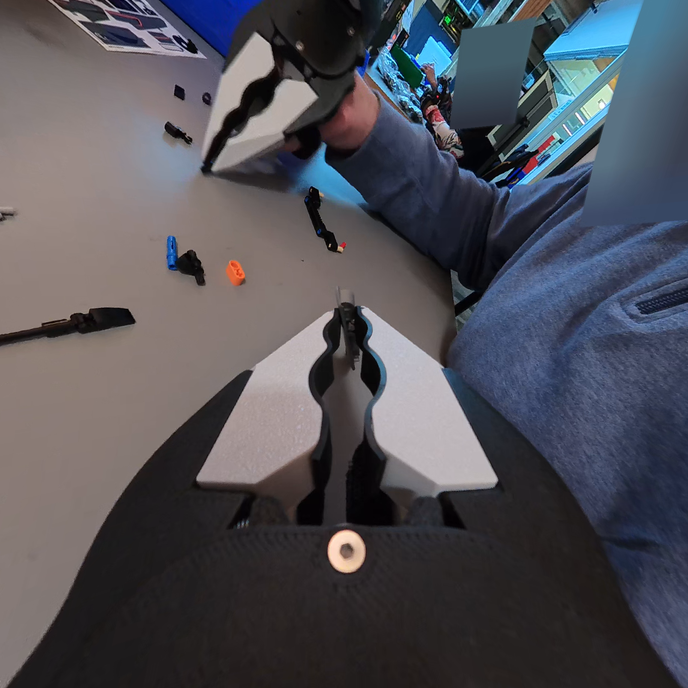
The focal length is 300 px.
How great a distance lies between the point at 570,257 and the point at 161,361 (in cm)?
32.8

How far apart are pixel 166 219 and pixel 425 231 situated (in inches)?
13.05

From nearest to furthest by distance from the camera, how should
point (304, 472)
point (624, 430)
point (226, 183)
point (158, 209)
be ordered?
point (304, 472) → point (624, 430) → point (158, 209) → point (226, 183)

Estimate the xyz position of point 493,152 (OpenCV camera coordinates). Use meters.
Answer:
(0.764, -0.977, 1.519)

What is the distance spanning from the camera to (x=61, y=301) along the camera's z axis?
0.138 meters

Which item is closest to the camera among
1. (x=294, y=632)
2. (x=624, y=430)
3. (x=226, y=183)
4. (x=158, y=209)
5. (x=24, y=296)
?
(x=294, y=632)

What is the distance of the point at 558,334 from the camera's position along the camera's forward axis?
0.229 meters

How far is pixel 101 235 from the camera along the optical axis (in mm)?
166

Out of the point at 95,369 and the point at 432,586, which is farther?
the point at 95,369

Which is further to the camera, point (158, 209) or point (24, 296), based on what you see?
point (158, 209)

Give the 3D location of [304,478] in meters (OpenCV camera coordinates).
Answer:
(-0.009, 0.031, 0.070)

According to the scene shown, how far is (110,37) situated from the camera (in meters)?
0.264

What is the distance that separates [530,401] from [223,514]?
225 millimetres

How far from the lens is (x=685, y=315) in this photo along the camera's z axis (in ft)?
0.568

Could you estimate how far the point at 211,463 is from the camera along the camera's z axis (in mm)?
68

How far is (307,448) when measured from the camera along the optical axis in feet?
0.231

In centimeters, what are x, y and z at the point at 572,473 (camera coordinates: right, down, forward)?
(13.9, 7.9, 18.2)

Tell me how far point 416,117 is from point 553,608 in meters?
1.808

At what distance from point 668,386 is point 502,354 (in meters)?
0.101

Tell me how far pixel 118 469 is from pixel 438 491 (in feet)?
0.405

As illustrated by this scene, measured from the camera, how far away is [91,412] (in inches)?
4.87

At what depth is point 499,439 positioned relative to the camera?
72 millimetres

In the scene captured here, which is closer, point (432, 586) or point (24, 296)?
point (432, 586)
